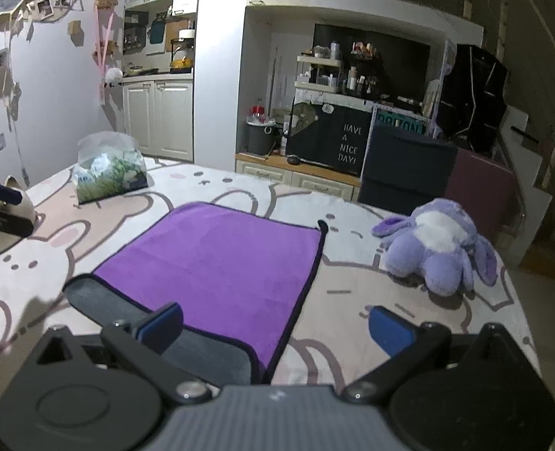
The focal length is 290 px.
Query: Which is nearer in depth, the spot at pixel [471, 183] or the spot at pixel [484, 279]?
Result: The spot at pixel [484, 279]
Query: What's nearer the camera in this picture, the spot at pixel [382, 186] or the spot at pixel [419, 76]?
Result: The spot at pixel [382, 186]
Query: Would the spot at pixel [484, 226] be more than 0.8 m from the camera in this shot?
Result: Yes
